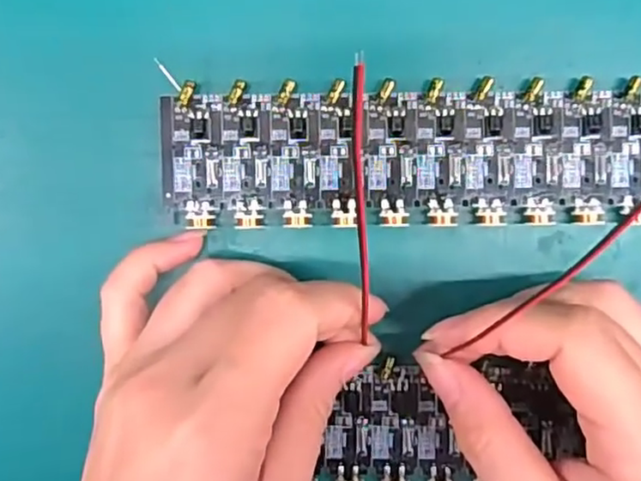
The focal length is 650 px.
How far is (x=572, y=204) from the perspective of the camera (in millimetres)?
211

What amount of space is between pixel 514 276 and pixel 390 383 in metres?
0.055

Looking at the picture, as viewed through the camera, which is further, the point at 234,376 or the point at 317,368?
the point at 317,368

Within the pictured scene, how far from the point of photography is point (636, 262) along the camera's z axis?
21.8 centimetres

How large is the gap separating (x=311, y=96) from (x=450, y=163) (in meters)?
0.050

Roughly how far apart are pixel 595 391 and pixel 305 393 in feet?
0.260

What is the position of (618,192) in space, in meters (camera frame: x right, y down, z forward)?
(0.097, -0.016, 0.210)

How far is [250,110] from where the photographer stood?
8.20 inches

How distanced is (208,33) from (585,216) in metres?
0.136

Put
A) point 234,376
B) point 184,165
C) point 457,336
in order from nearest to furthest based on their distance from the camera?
point 234,376
point 457,336
point 184,165

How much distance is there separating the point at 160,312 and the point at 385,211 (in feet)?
0.255

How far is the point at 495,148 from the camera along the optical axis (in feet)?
0.688

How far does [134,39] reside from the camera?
211 millimetres

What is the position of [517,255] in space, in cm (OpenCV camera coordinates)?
(6.6, 0.5, 21.7)

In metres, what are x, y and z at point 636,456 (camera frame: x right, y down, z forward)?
(0.079, 0.054, 0.161)

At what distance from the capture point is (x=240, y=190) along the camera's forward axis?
0.690 ft

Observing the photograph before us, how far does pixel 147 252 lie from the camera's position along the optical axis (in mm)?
200

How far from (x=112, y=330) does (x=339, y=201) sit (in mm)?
81

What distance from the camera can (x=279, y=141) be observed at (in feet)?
0.687

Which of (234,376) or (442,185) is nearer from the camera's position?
(234,376)

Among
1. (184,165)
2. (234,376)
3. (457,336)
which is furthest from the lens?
(184,165)

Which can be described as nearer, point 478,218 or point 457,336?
point 457,336

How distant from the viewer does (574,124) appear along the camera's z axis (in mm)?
209
